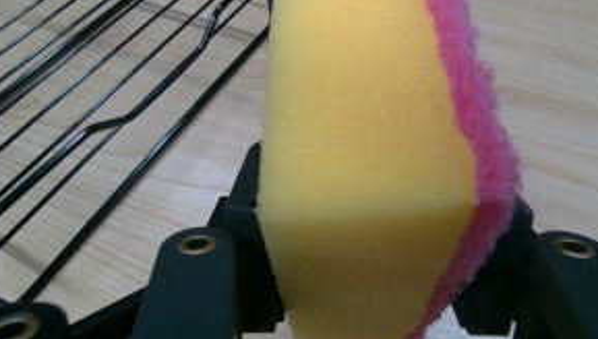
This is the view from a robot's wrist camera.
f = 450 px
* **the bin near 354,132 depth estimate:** Bin not found.
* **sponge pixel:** 371,149
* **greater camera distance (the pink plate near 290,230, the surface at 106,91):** Pink plate not visible.
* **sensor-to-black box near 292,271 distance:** Black box not visible.
